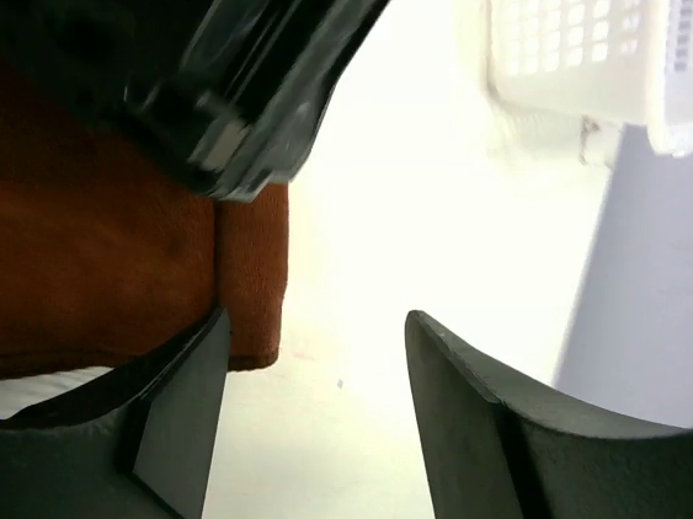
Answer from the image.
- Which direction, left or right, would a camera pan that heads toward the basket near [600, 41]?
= right
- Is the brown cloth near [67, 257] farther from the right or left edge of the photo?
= right
